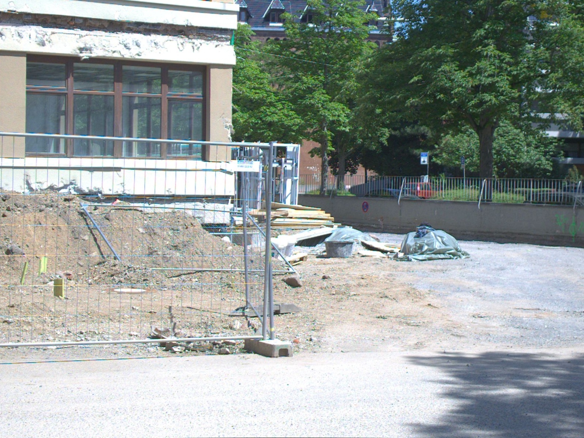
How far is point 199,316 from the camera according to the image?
49.5 ft

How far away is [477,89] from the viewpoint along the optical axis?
41637 mm

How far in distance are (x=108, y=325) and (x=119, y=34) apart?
19.3m

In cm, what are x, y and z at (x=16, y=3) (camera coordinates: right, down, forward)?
(-668, -517, 3021)

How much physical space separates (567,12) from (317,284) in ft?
86.3

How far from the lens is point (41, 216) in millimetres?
20155

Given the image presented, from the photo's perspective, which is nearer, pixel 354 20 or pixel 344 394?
pixel 344 394

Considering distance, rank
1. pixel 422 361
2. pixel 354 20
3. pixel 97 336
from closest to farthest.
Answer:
pixel 422 361 < pixel 97 336 < pixel 354 20

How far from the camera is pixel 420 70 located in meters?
43.4

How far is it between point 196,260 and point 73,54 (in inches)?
488

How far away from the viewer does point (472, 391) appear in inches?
395

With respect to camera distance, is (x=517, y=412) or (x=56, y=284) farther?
(x=56, y=284)

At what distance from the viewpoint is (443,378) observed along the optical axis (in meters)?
10.7

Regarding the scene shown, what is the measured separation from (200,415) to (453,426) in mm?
1763

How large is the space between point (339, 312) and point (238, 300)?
1.66 meters

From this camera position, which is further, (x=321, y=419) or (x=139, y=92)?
(x=139, y=92)

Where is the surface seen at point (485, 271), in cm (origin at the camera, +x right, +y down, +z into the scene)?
(370, 99, 2399)

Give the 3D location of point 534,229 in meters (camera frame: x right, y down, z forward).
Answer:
(7.15, 0.31, 36.95)

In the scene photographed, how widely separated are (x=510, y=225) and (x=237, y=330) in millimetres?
25062

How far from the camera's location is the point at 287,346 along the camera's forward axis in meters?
11.6

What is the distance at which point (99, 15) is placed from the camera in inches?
1237

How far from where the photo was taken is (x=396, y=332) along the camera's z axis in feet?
46.0

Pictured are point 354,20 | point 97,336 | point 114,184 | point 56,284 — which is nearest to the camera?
point 97,336
